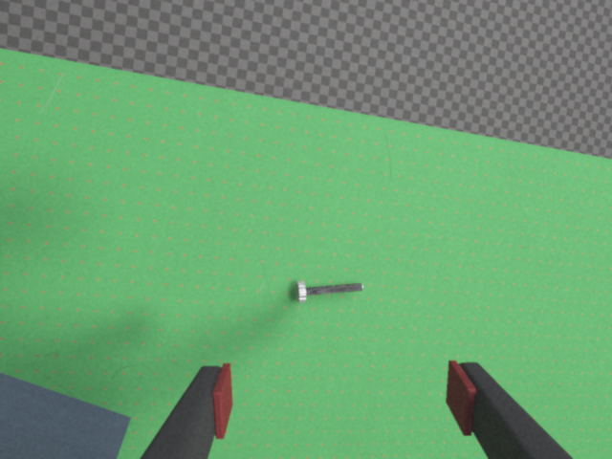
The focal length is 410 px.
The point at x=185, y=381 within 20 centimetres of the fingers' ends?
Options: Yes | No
Yes
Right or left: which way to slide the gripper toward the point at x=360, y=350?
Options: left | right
right
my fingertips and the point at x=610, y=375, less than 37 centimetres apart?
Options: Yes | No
Yes
